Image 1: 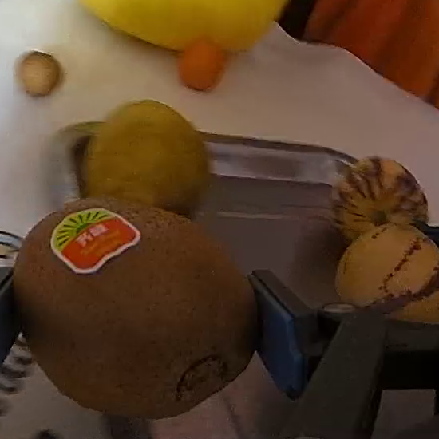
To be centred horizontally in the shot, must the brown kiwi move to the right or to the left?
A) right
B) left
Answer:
A) right
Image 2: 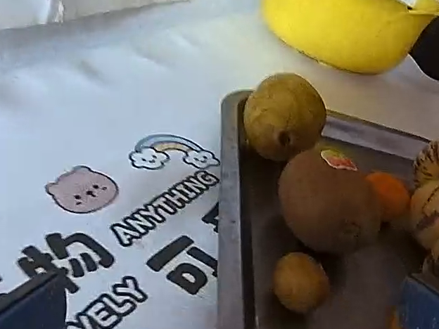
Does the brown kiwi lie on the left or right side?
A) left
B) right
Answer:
B) right
